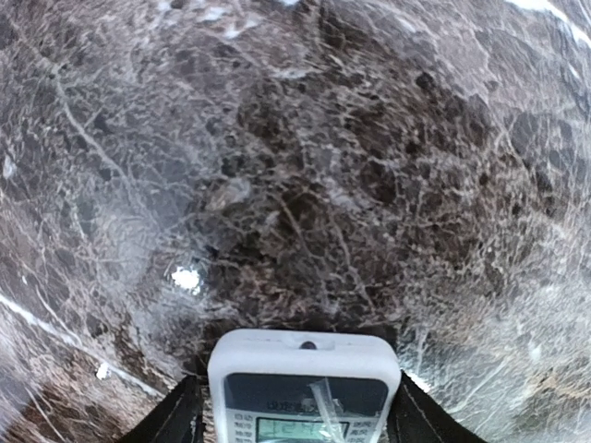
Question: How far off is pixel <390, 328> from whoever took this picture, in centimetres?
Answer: 8.9

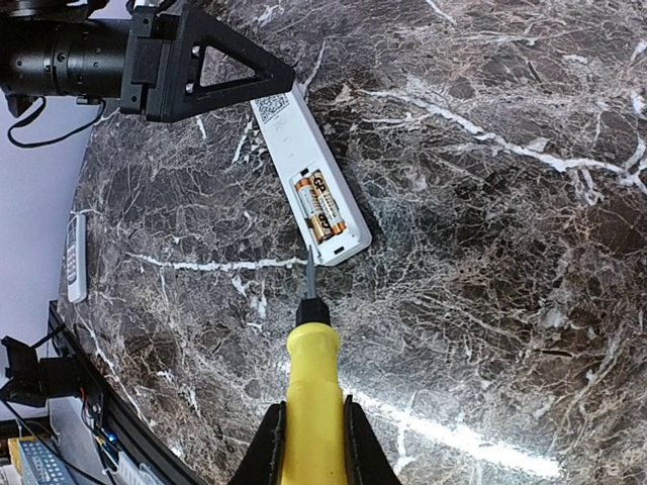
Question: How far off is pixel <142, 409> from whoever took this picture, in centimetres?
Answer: 33.0

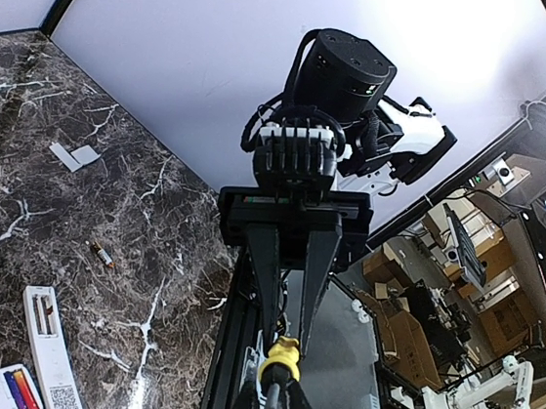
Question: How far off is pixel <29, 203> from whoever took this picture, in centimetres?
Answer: 36.5

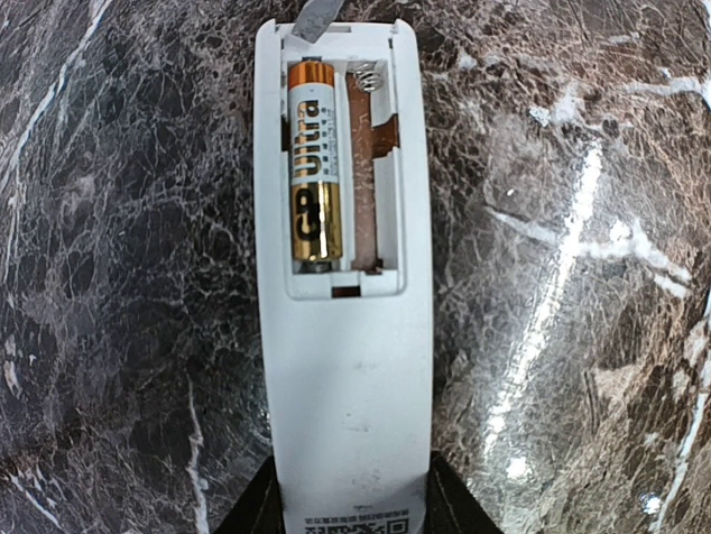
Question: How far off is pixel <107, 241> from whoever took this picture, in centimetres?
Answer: 10.4

